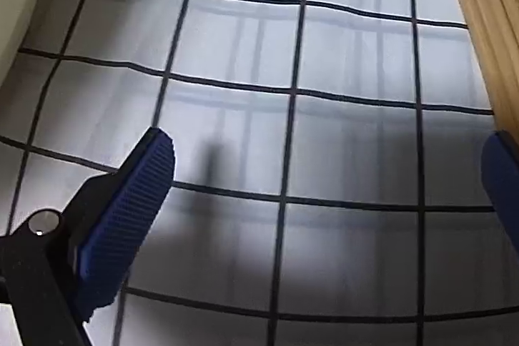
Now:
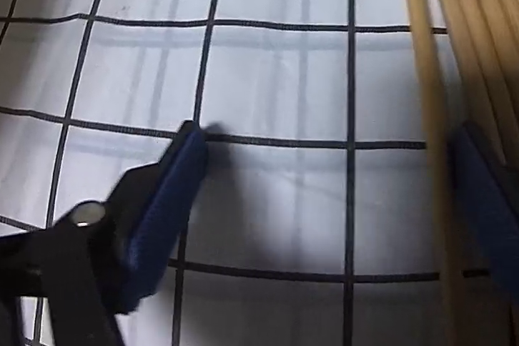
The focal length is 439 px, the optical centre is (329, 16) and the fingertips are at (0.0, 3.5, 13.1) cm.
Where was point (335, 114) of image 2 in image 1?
[407, 85]
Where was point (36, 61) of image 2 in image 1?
[130, 20]
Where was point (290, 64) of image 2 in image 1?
[369, 42]
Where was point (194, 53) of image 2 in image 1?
[289, 26]
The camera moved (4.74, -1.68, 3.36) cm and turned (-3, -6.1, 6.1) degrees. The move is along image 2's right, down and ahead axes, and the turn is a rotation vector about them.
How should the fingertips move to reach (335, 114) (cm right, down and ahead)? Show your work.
Same point in image 1: (407, 85)
Lens distortion: small
Without the rotation = (407, 85) rotated by (3, 6.1, -6.1) degrees = (461, 52)
Disparity in x = 461 − 335 = 126 px
Pixels from centre = 461 − 329 = 132 px
Depth = (focal length × move right − pixels from centre × move ahead) / disparity = (439 × 4.74 − 132 × 3.36) / 126 = (2080.86 − 443.52) / 126 = 1637.34 / 126 = 13.0 cm
Right of the camera = (x − centre x) × depth / focal length = (335 − 329) × 13.0 / 439 = 0.2 cm
Down from the camera = (y − centre y) × depth / focal length = (114 − 16) × 13.0 / 439 = 2.9 cm
From the fingertips = (right, down, depth) − fingertips = (0.2, 2.9, 13.0) − (0.0, 3.5, 13.1) = (0.2, -0.6, -0.1) cm
Would closing now pinch that exact spot? yes
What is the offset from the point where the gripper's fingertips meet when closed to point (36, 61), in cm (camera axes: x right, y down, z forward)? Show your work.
Same point in image 1: (130, 20)
Lens distortion: too large to triangulate
Depth ≈ 13.7 cm
Right of the camera ≈ -10.9 cm
Down from the camera ≈ 1.7 cm
From the fingertips = (right, down, depth) − fingertips = (-10.9, 1.7, 13.7) − (0.0, 3.5, 13.1) = (-10.9, -1.8, 0.6) cm
Would closing now pinch that exact spot? no
